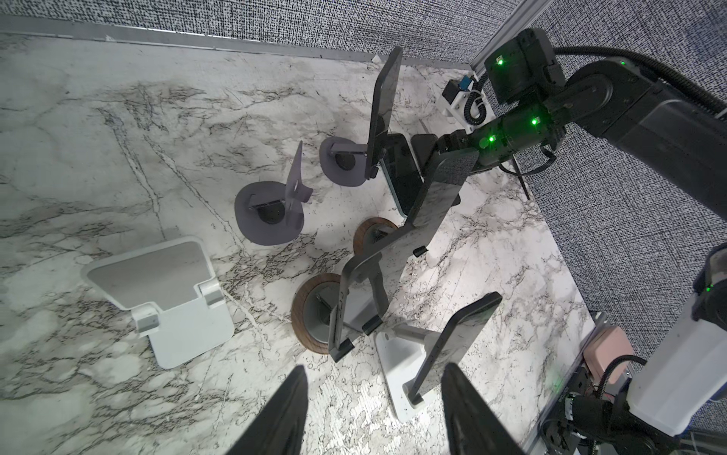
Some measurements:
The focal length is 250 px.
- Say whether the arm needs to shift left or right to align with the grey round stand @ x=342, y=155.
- The lateral correction needed for the grey round stand @ x=342, y=155 is to the left.
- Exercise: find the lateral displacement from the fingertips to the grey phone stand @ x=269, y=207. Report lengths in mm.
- The lateral move that lines the hand up with the grey phone stand @ x=269, y=207 is 131 millimeters left.
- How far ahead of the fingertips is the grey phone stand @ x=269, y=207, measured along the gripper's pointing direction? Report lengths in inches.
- Counting only the direction the gripper points, the grey phone stand @ x=269, y=207 is ahead of the jaw tips by 9.8 inches.
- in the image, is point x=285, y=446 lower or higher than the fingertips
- In the image, point x=285, y=446 appears lower than the fingertips.
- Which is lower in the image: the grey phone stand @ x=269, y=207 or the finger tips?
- In the image, the finger tips appear lower than the grey phone stand @ x=269, y=207.
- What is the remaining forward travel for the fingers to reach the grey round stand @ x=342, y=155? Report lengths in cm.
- To be level with the grey round stand @ x=342, y=155, the gripper must still advance 35.3 centimeters.
